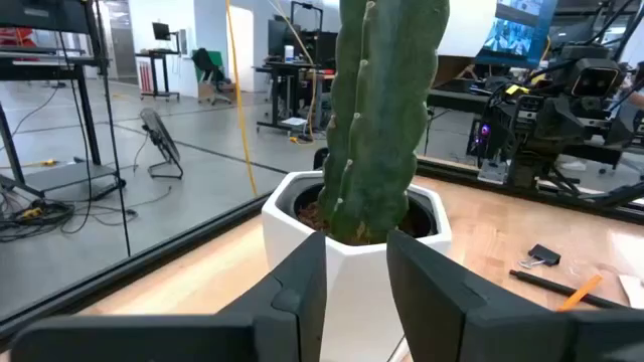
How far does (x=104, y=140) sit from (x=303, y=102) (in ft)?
8.678

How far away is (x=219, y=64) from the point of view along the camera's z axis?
19.947ft

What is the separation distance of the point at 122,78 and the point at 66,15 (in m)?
4.110

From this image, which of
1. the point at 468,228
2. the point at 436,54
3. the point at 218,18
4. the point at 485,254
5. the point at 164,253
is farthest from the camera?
the point at 218,18

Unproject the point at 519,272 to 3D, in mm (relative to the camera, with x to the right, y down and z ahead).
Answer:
(245, 110, 406)

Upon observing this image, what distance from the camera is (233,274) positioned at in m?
0.354

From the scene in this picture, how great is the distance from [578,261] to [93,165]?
10.578 ft

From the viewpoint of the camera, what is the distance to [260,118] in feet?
16.923

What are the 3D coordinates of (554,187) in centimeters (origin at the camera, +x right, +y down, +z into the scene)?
(47.6, 0.7, 66.6)

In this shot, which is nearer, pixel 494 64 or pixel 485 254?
pixel 485 254

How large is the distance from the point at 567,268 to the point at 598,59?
1.019ft

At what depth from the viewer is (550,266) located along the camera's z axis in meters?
0.426

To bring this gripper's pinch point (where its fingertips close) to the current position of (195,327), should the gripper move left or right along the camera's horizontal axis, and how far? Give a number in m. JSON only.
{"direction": "left", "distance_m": 0.024}

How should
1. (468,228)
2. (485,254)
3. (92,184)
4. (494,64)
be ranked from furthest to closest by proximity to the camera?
1. (92,184)
2. (494,64)
3. (468,228)
4. (485,254)

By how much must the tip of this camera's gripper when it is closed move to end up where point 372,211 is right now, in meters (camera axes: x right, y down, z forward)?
(0.024, 0.000, 0.122)

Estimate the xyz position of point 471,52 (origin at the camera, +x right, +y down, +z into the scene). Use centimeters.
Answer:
(18.9, -16.9, 41.6)

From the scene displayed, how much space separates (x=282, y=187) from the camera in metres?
0.255

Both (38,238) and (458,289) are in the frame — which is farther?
(38,238)

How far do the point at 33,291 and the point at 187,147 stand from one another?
2.475 m

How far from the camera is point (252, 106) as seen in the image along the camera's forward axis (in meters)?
5.707

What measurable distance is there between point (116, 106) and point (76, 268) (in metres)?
3.953

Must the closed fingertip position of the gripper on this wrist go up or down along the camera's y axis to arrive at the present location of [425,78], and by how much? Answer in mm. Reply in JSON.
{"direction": "up", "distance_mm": 83}

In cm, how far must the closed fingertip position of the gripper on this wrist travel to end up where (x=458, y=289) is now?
4.7

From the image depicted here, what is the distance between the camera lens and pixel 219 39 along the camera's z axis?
19.542ft

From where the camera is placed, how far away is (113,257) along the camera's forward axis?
1.780 meters

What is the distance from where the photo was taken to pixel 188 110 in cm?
531.0
